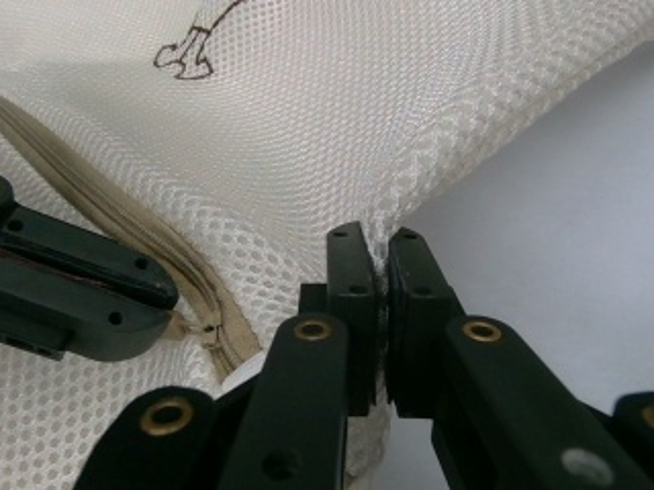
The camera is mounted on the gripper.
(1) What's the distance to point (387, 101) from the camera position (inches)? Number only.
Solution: 6.6
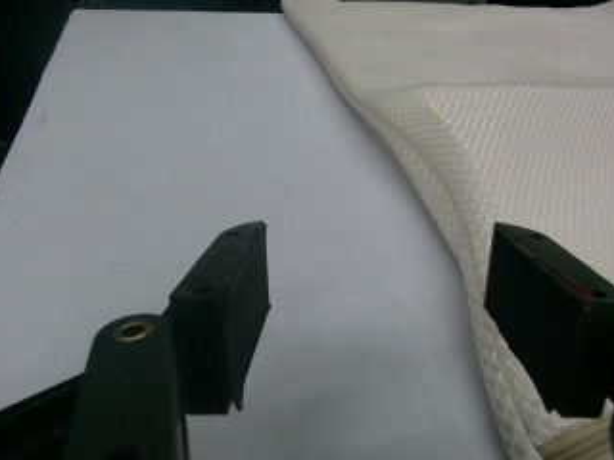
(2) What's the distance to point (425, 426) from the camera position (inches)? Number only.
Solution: 4.5
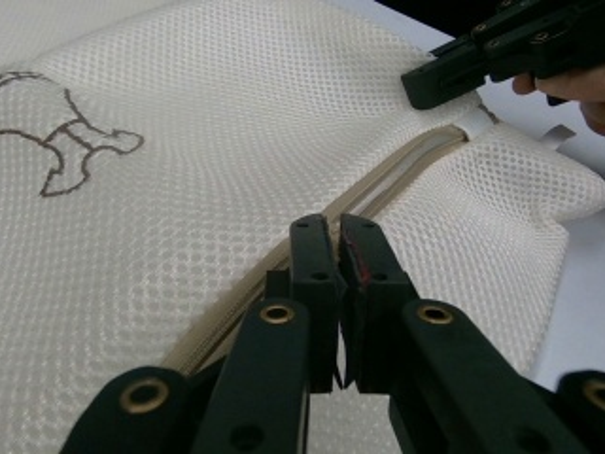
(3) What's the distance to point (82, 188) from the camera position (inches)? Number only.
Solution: 7.1
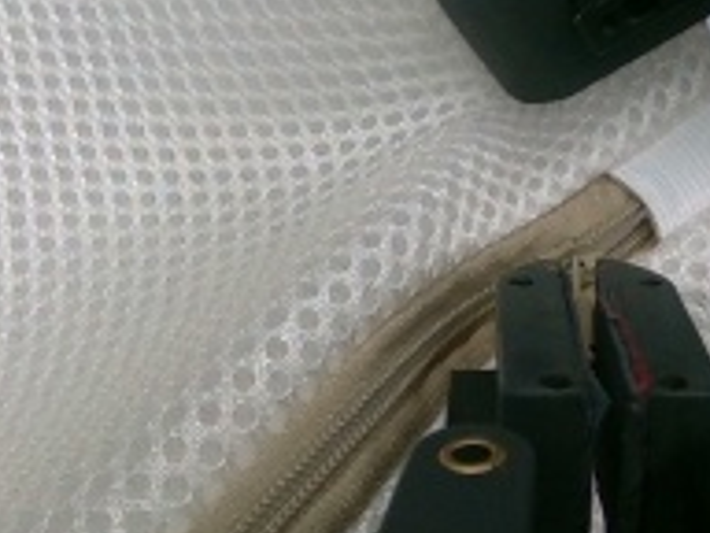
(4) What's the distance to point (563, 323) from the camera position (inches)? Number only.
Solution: 3.3
